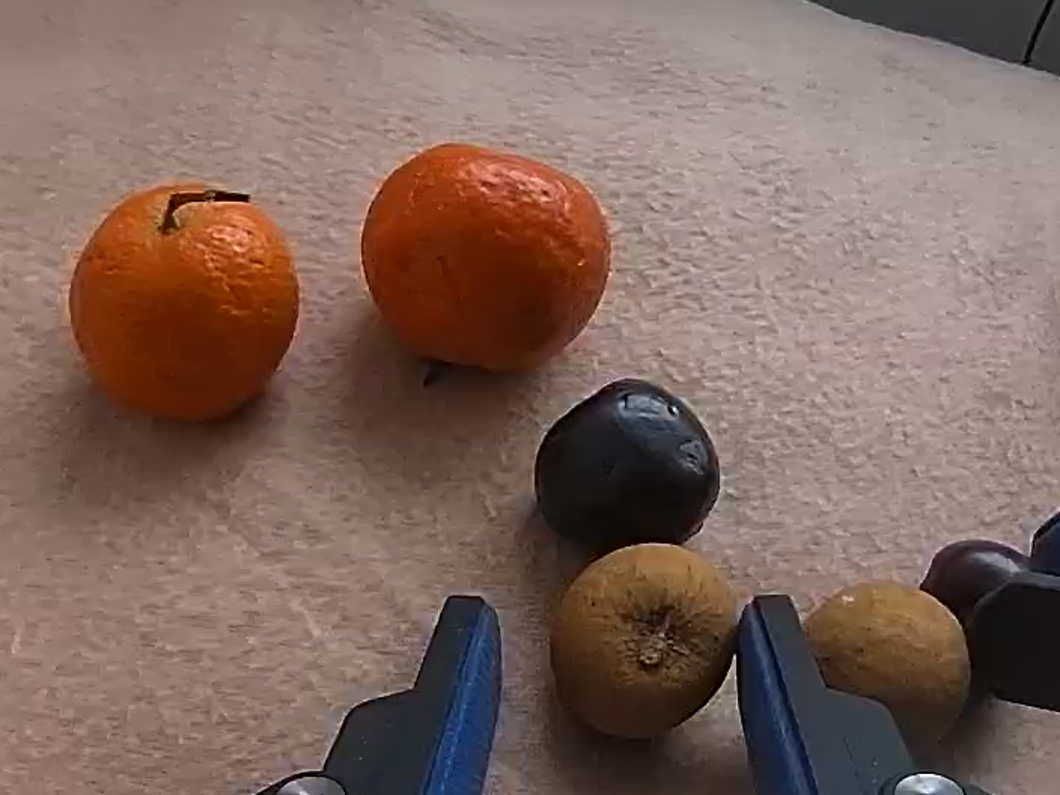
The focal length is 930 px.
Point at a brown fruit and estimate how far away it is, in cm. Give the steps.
Location: (649, 618)
Endpoints: (628, 736), (656, 544)
Span in the image = sqrt((656 - 628)^2 + (736 - 544)^2) = 194 px
Actual span ≈ 2.5 cm
Distance = focal length * actual span / span in the image = 930 * 2.5 / 194 = 12.0 cm
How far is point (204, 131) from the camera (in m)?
0.17
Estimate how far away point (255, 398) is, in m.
0.14
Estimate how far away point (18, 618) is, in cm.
10.5
